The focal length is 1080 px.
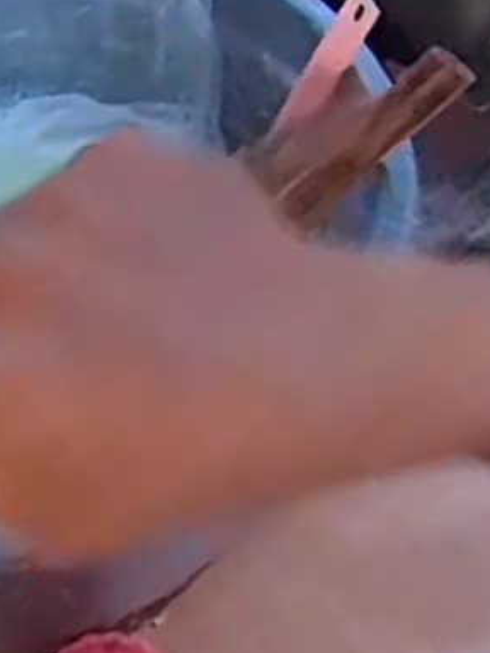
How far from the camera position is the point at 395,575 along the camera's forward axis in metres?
0.533

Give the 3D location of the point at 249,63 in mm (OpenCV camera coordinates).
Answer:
(2, -151, 606)

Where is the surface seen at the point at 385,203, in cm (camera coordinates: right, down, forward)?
(6.3, -5.6, 48.3)

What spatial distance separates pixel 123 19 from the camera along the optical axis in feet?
2.104

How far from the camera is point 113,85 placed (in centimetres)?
66.7

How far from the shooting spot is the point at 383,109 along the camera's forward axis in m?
0.450

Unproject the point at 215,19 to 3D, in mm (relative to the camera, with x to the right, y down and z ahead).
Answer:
(-17, -176, 603)

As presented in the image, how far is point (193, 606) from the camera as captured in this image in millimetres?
523

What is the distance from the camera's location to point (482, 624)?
1.740 feet

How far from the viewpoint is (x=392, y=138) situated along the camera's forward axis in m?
0.457

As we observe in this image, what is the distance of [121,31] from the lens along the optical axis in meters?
0.646

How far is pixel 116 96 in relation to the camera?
2.201ft
